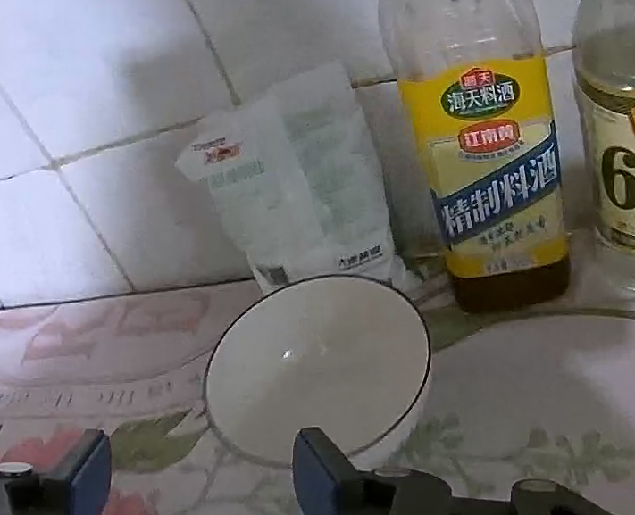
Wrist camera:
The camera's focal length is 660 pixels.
**The flowered cloth at <551, 419>: less than 10 cm from camera?**
Nope.

**Estimate how far the flowered cloth at <551, 419> lies from pixel <167, 231> in the physical scene. Reply in plain English.**
It's about 29.3 cm.

**Between pixel <423, 204> and pixel <358, 382>, what's the distance? Reply in plain English.**
Around 12.5 cm.

**From the camera's viewpoint, is pixel <167, 231> closer in than pixel <220, 162>?**
Nope.

**From the camera's viewpoint, is pixel <358, 382> closer in than pixel <399, 21>?**
Nope.

